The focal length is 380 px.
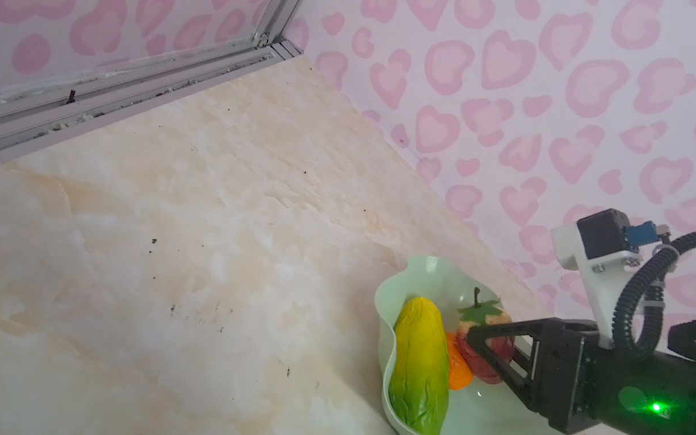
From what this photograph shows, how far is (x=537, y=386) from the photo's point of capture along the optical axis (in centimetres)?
27.5

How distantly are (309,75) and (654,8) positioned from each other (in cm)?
44.4

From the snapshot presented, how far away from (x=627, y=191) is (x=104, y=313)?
669mm

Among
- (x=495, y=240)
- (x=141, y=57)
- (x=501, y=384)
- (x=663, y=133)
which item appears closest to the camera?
(x=501, y=384)

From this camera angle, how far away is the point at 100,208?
0.881 feet

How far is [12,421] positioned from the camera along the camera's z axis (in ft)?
0.586

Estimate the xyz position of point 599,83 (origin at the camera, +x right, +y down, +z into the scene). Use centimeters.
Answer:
(34.0, -16.8, 54.0)

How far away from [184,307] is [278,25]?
0.498 meters

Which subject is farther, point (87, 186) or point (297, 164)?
point (297, 164)

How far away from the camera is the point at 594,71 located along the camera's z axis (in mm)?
536

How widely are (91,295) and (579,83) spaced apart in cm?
61.1

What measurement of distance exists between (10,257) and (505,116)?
598mm

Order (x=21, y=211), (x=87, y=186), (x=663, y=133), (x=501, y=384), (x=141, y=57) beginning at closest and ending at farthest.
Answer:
(x=21, y=211), (x=87, y=186), (x=501, y=384), (x=141, y=57), (x=663, y=133)

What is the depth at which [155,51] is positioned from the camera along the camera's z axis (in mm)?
461

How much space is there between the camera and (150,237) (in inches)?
11.04

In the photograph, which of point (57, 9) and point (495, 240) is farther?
point (495, 240)

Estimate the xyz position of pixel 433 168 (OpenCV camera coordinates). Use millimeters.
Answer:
(144, -77, 664)

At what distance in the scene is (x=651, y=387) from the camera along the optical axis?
23.7 cm

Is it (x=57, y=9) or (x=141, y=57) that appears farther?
(x=141, y=57)

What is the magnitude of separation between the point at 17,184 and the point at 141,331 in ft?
0.393

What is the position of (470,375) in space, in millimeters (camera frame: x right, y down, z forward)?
(120, 145, 371)

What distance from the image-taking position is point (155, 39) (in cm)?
44.7

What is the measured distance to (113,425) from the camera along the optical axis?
0.664 ft
